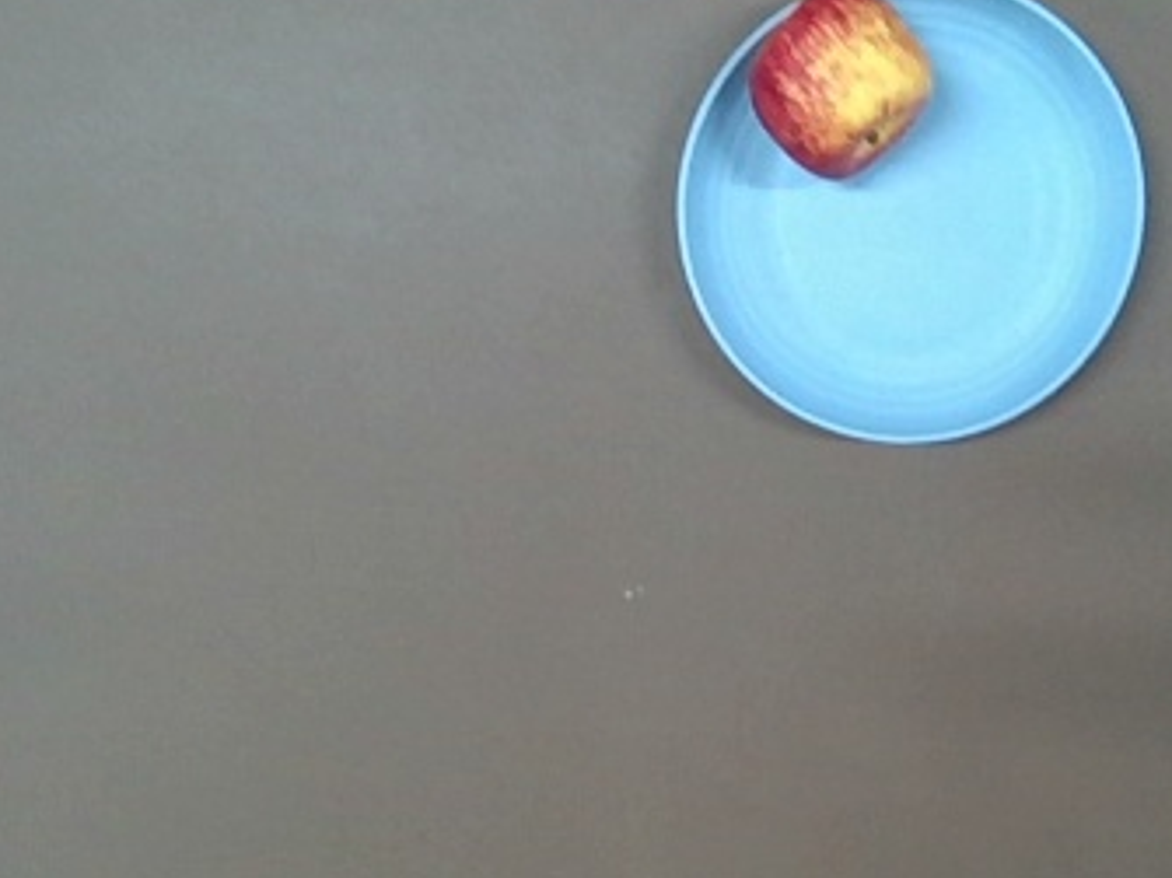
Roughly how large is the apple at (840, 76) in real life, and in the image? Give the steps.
True span ~ 6.8 cm
Edges: (775, 142), (899, 18)
Apparent span = sqrt((899 - 775)**2 + (142 - 18)**2) = 175 px
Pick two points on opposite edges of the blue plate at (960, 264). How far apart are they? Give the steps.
True span ~ 19.9 cm
Edges: (680, 206), (1142, 206)
Apparent span = 1142 - 680 = 462 px
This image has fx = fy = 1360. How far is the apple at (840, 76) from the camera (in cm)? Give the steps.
Distance from the camera = focal length * true span / apparent span = 1360 * 6.8 / 175 = 52.8 cm
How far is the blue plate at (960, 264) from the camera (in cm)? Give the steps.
Distance from the camera = focal length * true span / apparent span = 1360 * 19.9 / 462 = 58.6 cm
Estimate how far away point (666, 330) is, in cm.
61.9
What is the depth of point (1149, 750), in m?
0.65
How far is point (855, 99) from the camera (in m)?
0.53
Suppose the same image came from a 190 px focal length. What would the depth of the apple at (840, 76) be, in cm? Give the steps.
Distance from the camera = focal length * true span / apparent span = 190 * 6.8 / 175 = 7.4 cm
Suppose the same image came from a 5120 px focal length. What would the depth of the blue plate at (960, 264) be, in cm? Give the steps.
Distance from the camera = focal length * true span / apparent span = 5120 * 19.9 / 462 = 220.5 cm
